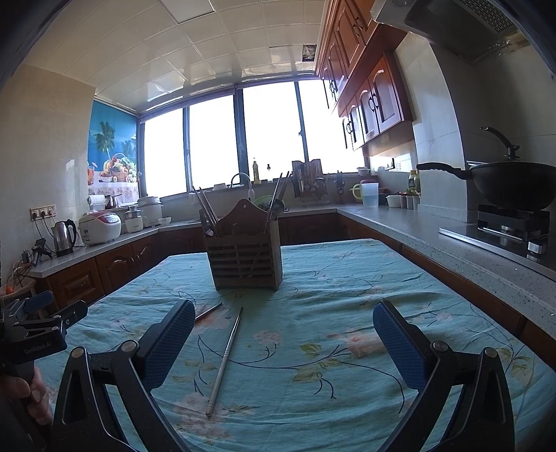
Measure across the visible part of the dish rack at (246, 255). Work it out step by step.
Actual span: about 17.6 cm
Opposite edges: (238, 202), (246, 287)
Span in the image = sqrt((246 - 238)^2 + (287 - 202)^2) = 85 px
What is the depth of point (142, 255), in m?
1.270
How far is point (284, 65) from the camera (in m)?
1.541
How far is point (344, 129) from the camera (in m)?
1.702
